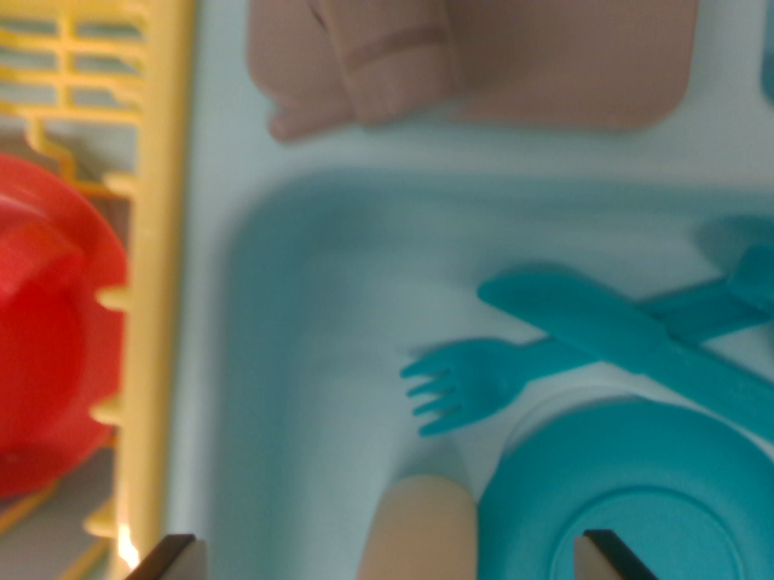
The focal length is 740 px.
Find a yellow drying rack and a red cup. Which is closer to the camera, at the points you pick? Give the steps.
Yellow drying rack: pixel (149, 96), depth: about 15.2 cm
Red cup: pixel (61, 253), depth: about 19.2 cm
Compare the depths: 15.2 < 19.2
Closer: yellow drying rack
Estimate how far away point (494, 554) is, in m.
0.217
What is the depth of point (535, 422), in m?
0.221
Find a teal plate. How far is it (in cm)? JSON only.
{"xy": [657, 474], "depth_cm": 21.2}
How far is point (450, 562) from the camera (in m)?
0.172
